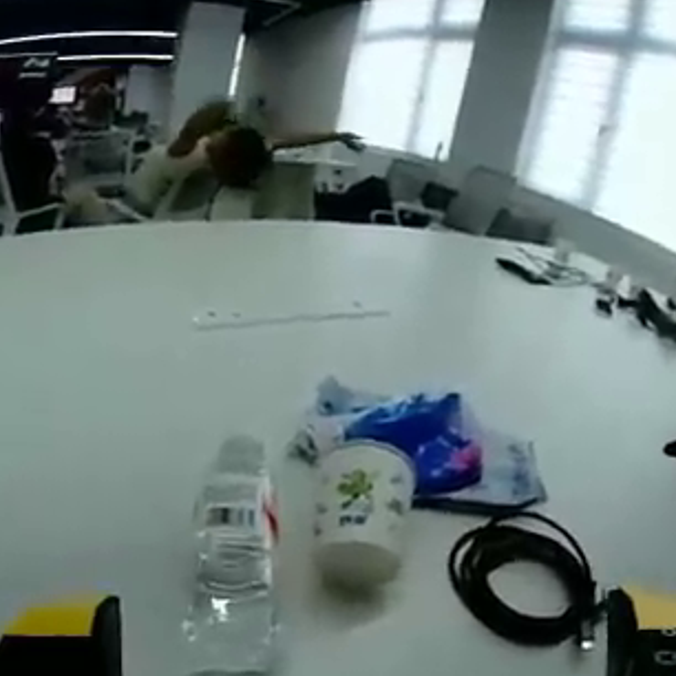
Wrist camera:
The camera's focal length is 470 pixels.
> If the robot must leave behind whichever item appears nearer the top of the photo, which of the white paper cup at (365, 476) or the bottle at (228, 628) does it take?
the bottle
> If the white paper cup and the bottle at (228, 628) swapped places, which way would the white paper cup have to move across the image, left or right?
left
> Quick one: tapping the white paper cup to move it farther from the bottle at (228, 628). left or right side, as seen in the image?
left
